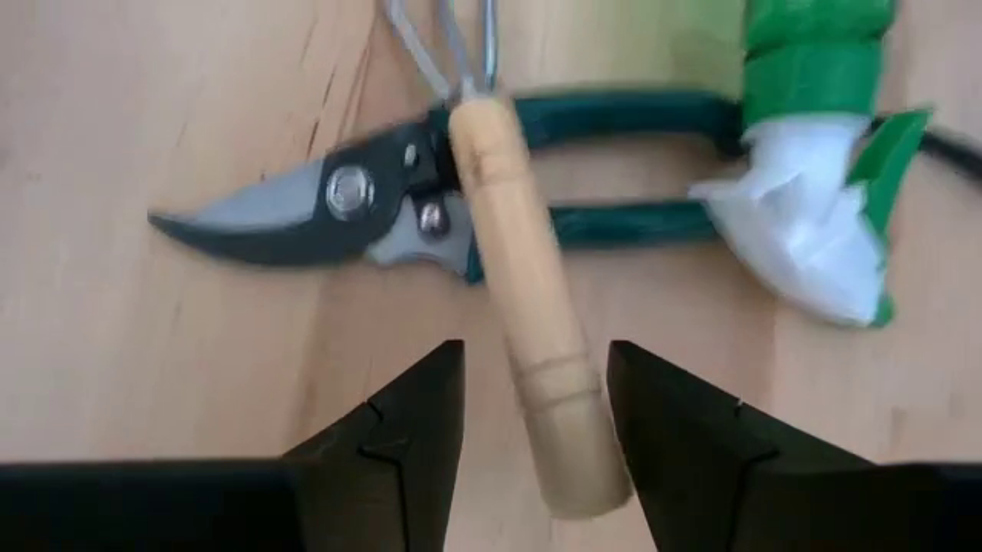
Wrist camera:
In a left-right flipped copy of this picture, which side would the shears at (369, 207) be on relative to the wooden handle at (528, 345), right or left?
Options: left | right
right
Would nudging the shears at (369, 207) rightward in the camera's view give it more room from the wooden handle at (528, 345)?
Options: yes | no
no
